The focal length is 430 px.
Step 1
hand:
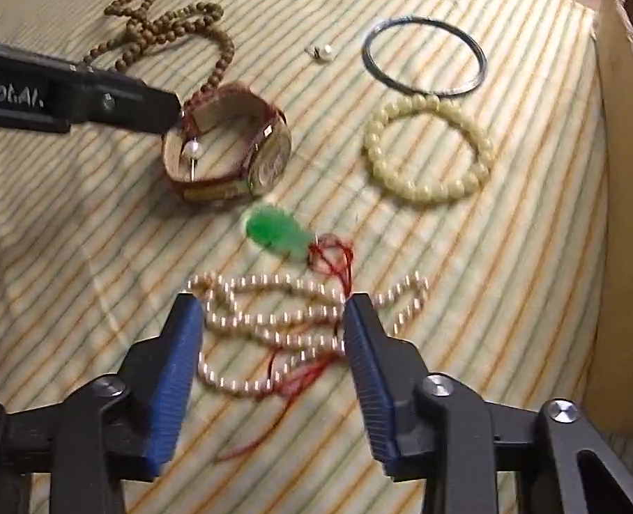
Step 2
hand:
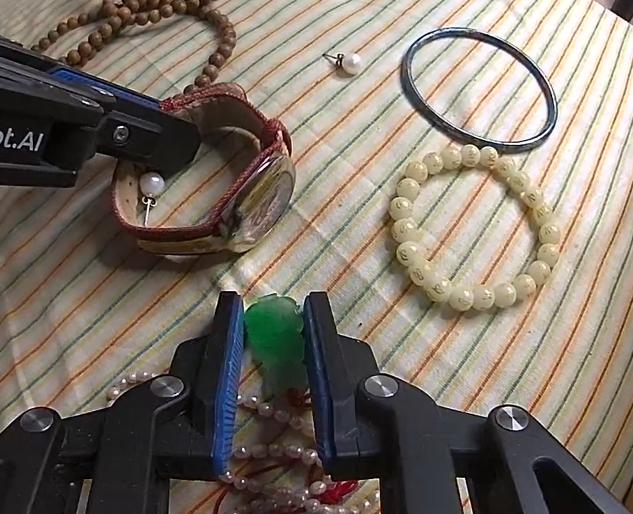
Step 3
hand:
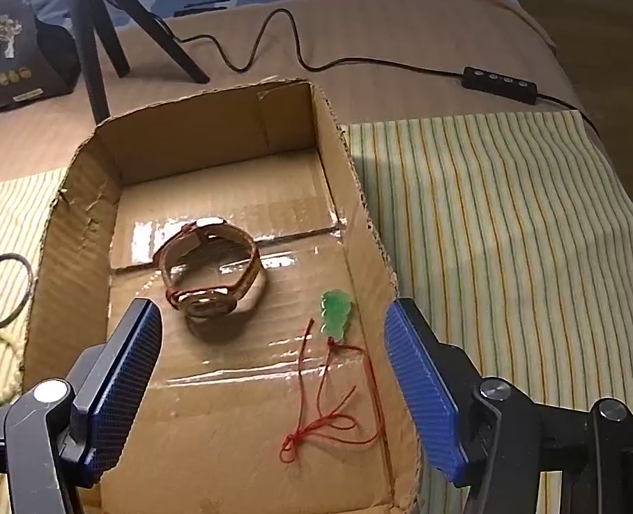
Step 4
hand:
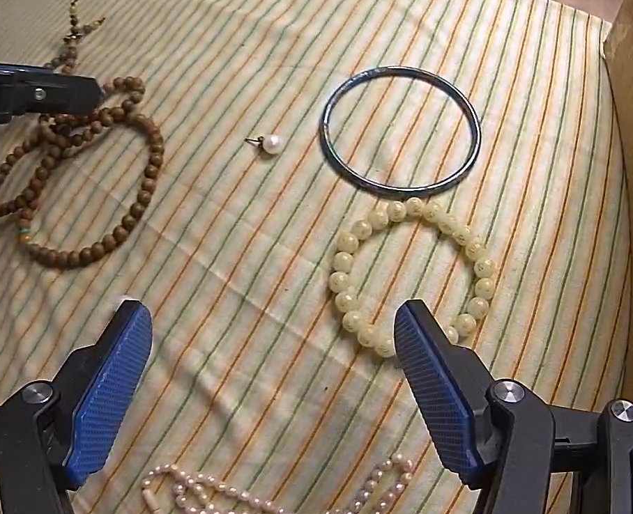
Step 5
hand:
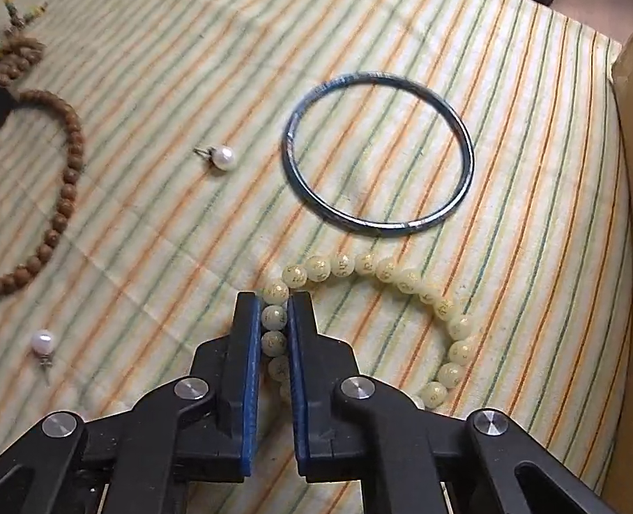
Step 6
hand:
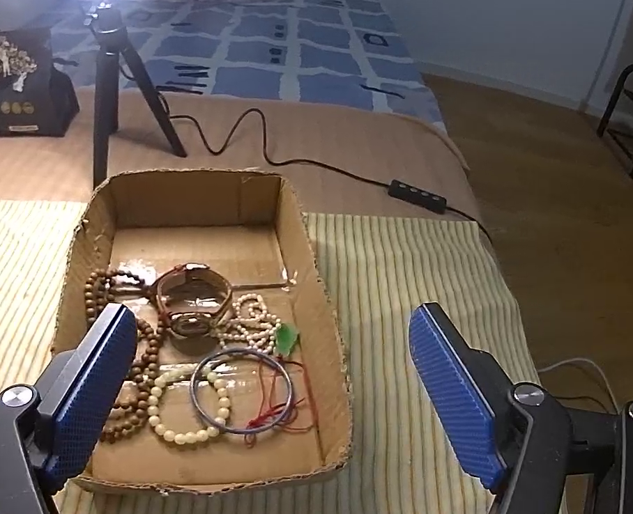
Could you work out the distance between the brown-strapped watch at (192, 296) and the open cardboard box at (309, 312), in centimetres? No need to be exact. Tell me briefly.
10 cm
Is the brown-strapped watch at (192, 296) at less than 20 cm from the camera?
Nope.
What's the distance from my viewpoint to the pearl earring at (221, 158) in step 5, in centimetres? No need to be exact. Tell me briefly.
Roughly 14 cm.
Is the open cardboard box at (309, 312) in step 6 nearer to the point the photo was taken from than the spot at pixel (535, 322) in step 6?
Yep.
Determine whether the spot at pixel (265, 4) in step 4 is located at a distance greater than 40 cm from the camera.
Nope.
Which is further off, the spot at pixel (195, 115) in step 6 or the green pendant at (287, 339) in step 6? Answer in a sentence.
The spot at pixel (195, 115) in step 6 is farther.
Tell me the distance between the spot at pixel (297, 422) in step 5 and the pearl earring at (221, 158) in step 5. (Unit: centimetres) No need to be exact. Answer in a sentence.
The distance is about 10 cm.
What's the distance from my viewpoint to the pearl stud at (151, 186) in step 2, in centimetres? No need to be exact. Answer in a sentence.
I'd estimate 14 cm.
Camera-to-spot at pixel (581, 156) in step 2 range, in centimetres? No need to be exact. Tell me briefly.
15 cm from the camera.
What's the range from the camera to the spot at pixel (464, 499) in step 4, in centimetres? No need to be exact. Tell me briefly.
Depth: 13 cm.
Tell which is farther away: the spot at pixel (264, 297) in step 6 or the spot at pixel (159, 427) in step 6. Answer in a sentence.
It's the spot at pixel (264, 297) in step 6.
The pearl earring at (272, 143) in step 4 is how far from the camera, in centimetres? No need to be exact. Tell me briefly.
Looks like 17 cm.
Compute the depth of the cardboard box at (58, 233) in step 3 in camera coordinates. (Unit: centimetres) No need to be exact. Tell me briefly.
Roughly 22 cm.
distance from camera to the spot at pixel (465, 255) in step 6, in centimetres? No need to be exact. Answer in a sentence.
It's about 42 cm away.
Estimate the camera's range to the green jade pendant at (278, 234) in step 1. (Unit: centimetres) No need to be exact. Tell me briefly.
Depth: 18 cm.
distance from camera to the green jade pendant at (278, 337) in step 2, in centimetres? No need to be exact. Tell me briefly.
Looks like 12 cm.
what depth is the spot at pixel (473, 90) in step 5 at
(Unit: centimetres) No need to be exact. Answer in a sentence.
That's 16 cm.
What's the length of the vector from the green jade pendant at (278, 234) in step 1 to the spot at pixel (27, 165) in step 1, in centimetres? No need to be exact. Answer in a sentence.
I get 16 cm.
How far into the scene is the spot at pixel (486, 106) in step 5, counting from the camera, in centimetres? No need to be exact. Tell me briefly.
Roughly 16 cm.
